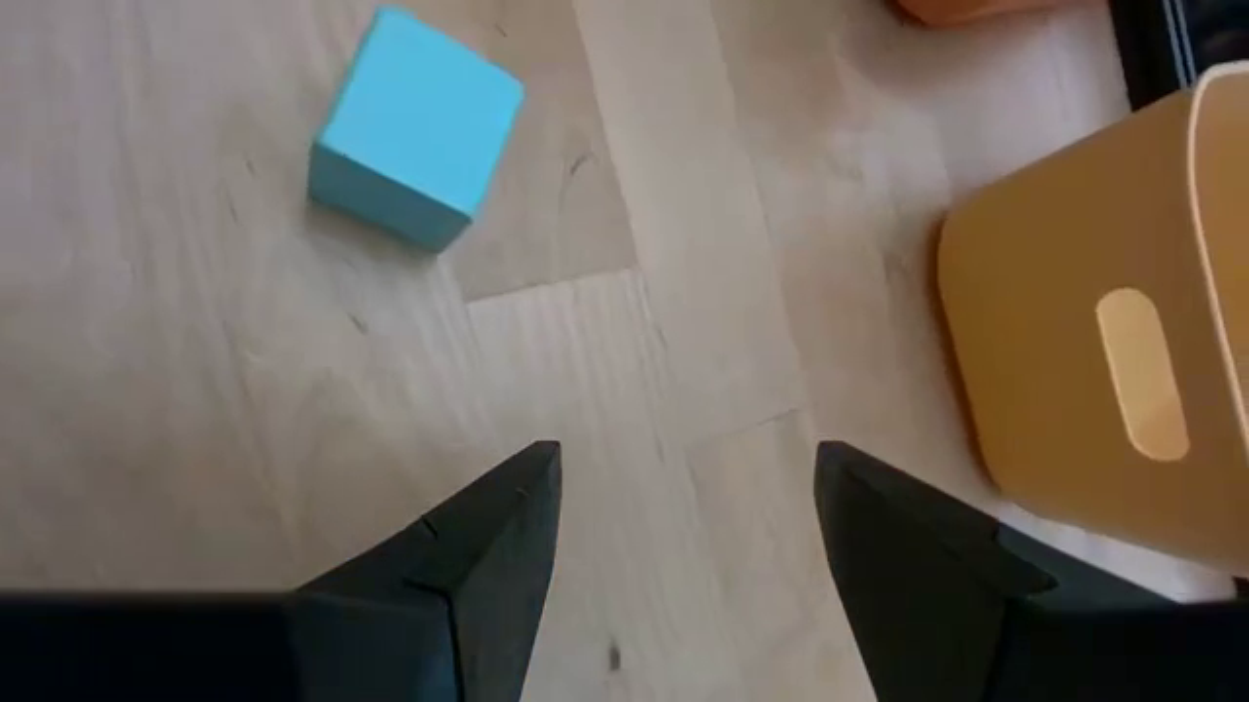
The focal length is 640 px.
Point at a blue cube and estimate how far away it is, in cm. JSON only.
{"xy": [414, 129], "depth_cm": 11.2}
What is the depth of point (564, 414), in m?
0.153
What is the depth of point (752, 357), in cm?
18.1
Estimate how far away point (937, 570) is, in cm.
6.9
